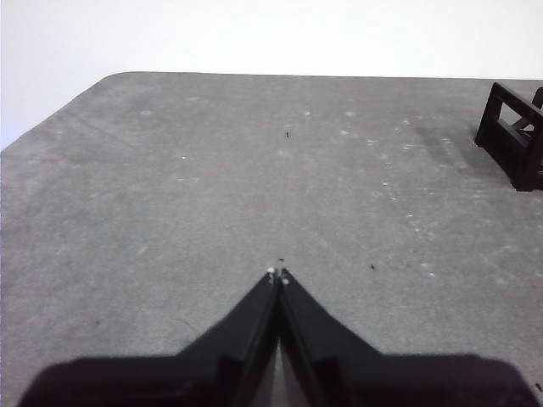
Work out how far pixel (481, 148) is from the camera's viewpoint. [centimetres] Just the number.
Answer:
49
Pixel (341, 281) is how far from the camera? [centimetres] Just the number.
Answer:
30
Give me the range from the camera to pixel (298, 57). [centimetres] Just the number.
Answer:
73
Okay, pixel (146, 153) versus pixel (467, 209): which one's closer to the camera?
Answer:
pixel (467, 209)
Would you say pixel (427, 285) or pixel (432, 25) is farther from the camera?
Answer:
pixel (432, 25)
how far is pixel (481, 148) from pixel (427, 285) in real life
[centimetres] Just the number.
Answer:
28
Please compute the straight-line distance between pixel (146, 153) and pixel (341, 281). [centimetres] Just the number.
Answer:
30
